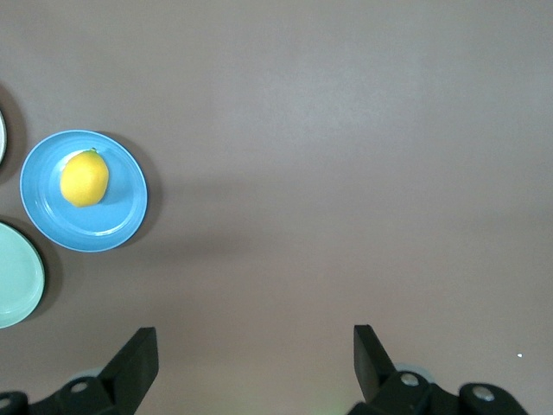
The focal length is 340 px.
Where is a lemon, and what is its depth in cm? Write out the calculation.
Position in the image: (85, 179)
Edge pixels: (73, 157), (96, 203)
Span in pixels = sqrt((96 - 73)^2 + (203 - 157)^2) = 51 px
True span: about 7.6 cm
Depth = focal length * true span / span in pixels = 340 * 7.6 / 51 = 50.7 cm
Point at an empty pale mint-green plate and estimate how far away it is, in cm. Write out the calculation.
Position in the image: (13, 277)
Edge pixels: (22, 233), (22, 320)
Span in pixels = 320 - 233 = 87 px
True span: about 15.2 cm
Depth = focal length * true span / span in pixels = 340 * 15.2 / 87 = 59.4 cm
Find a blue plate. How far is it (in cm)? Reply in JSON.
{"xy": [113, 217], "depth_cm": 55.7}
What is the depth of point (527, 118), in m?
0.562
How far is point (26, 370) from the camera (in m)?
0.616
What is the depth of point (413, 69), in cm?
54.0
